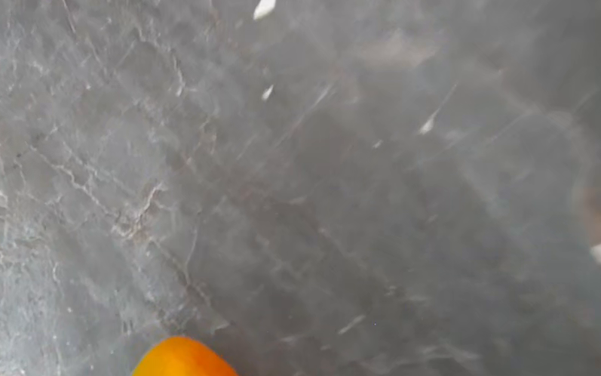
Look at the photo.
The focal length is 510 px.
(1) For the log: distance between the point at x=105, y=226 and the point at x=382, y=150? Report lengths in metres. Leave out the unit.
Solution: 0.094
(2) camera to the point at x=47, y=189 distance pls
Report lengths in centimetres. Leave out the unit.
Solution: 16.8
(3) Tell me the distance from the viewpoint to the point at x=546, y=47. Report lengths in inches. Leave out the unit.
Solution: 6.9
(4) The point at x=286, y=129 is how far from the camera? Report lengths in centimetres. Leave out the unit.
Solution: 17.1
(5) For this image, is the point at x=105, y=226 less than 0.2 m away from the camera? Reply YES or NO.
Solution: YES.
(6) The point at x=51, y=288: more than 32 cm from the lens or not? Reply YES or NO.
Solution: NO.
